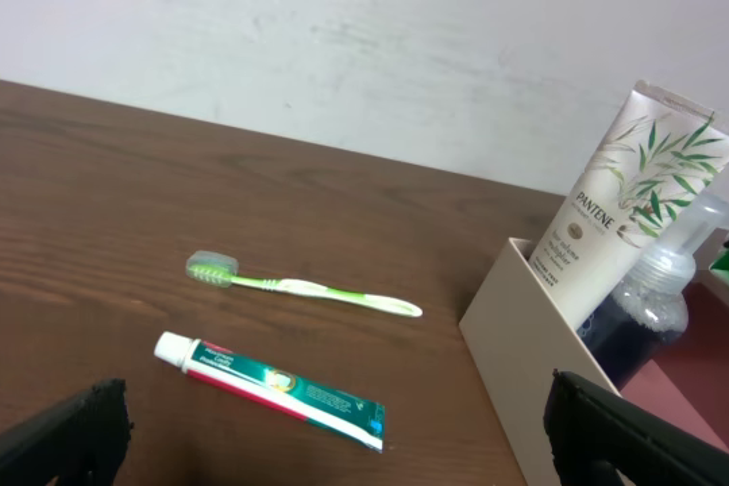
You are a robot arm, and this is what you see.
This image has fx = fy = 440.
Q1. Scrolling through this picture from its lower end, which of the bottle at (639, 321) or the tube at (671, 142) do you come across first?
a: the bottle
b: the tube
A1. a

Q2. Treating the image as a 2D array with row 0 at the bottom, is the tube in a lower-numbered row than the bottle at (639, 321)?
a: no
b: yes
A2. a

